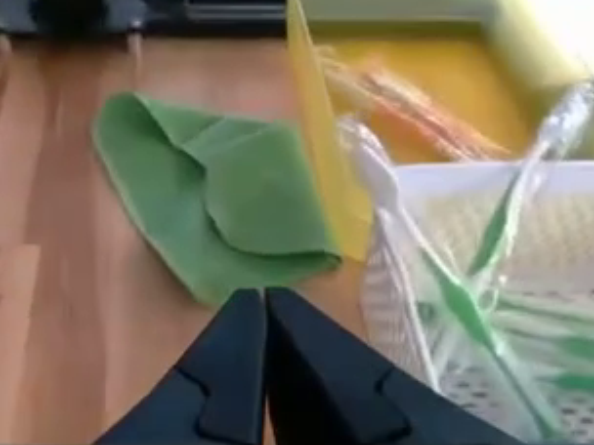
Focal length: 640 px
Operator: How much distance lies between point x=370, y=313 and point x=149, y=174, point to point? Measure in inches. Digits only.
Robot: 6.7
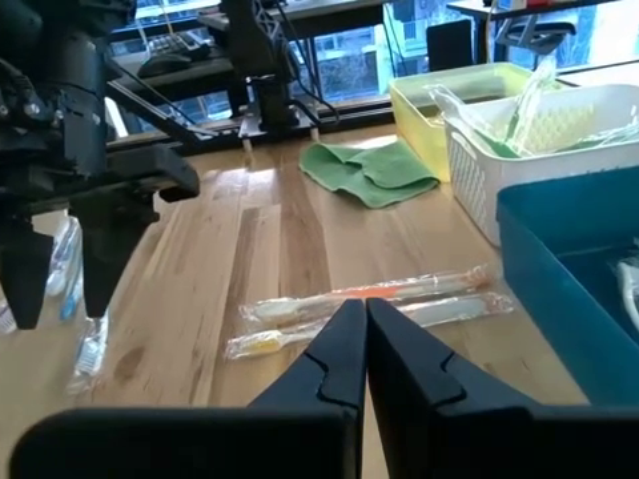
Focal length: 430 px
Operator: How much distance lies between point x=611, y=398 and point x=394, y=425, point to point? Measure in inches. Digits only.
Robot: 7.6
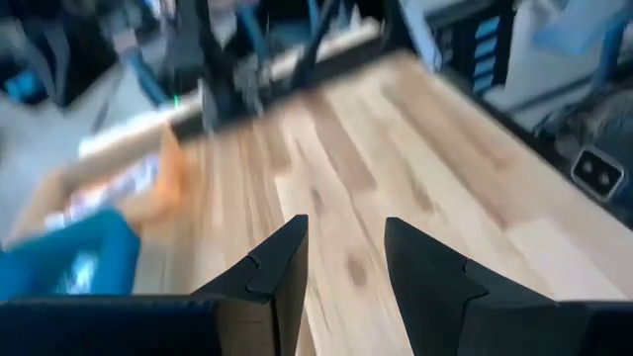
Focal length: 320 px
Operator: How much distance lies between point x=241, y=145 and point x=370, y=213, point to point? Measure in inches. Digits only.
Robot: 11.5
